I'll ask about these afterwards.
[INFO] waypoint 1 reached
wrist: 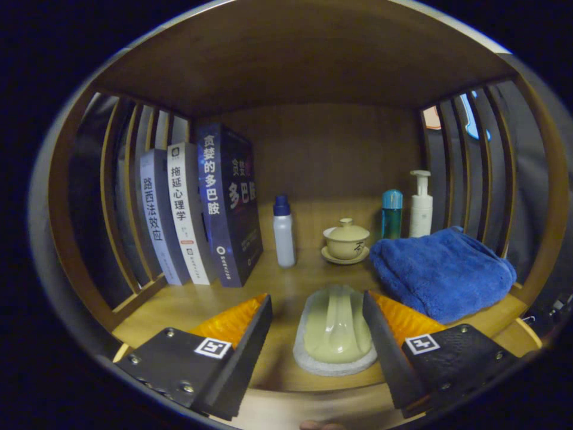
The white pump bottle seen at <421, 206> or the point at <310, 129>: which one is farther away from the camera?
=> The point at <310, 129>.
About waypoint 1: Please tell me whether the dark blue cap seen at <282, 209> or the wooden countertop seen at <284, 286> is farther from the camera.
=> The dark blue cap.
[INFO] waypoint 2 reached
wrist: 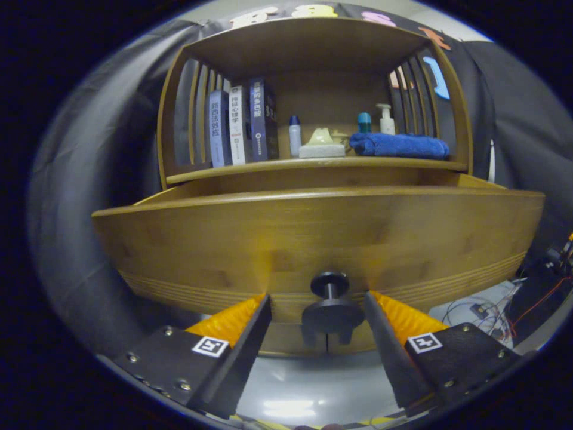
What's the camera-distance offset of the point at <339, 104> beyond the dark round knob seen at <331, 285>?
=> 14.4 in.
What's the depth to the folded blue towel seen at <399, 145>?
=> 10.5 in.
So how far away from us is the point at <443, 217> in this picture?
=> 4.2 in.
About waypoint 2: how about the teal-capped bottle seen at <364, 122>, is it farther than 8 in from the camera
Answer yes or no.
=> Yes.
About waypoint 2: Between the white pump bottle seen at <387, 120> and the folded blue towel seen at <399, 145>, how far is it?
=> 9.6 in.
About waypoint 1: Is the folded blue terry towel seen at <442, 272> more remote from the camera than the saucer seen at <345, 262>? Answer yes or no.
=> No.
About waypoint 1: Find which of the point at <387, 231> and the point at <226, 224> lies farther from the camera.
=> The point at <387, 231>.
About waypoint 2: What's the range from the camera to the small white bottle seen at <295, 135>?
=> 18.4 in.
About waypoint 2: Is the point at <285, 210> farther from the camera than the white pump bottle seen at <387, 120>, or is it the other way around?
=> The white pump bottle seen at <387, 120>.
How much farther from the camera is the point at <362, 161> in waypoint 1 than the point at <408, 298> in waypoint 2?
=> 8.9 in.
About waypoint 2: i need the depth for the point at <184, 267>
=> 6.0 in.
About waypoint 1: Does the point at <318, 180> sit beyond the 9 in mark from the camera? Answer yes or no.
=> Yes.
